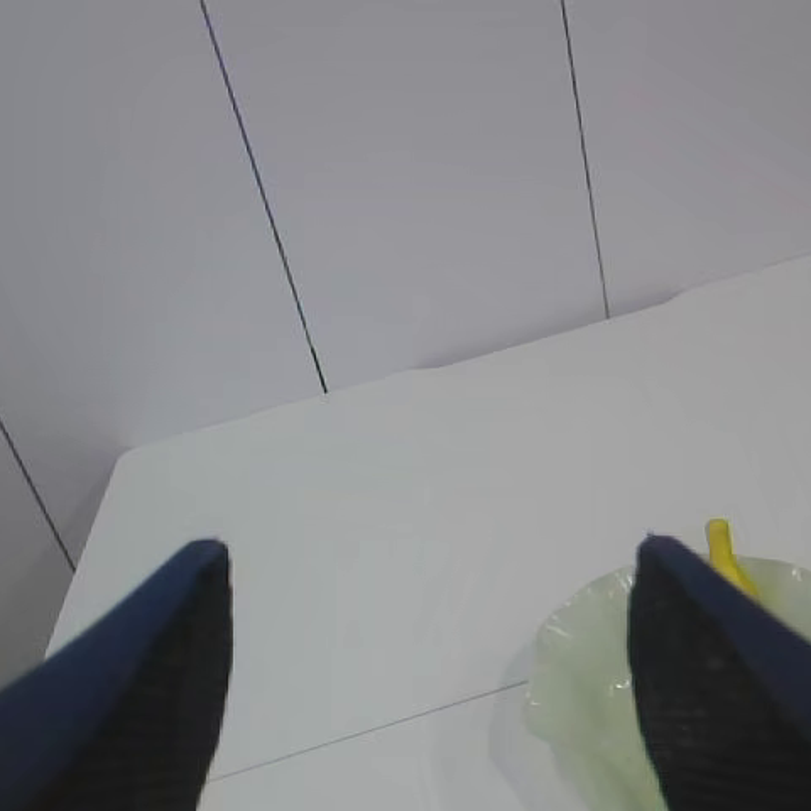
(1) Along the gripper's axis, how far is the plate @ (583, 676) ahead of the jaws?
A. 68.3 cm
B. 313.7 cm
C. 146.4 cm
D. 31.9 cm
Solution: D
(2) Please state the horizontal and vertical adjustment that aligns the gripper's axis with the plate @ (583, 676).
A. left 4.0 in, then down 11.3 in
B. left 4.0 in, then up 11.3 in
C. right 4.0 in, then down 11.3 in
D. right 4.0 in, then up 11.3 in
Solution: C
